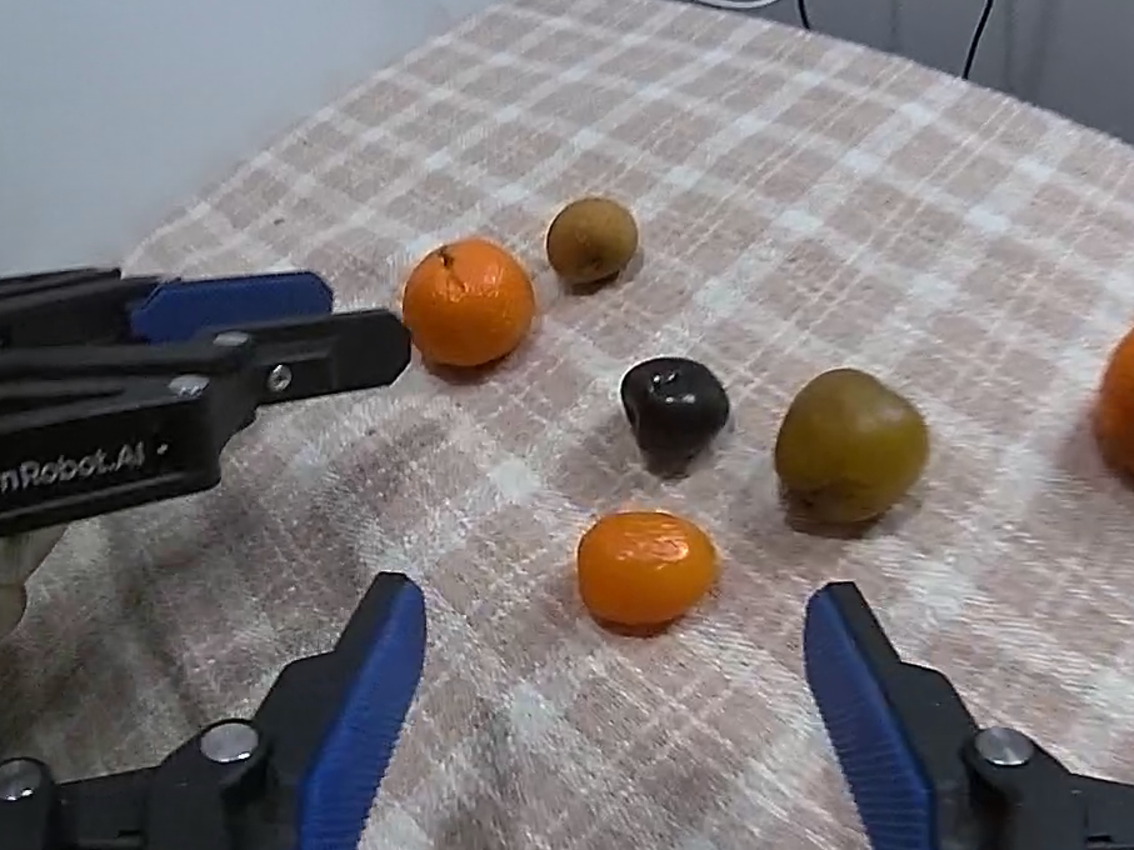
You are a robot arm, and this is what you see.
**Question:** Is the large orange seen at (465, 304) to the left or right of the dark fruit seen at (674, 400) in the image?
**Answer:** left

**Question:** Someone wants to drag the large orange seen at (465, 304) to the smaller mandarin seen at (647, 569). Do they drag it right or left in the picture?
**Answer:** right

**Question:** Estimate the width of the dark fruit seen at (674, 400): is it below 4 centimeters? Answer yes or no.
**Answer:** yes

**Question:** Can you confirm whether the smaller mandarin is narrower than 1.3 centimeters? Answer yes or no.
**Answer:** no

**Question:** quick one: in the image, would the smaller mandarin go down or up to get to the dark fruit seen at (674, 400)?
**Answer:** up

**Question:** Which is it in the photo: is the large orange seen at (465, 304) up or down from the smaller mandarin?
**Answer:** up

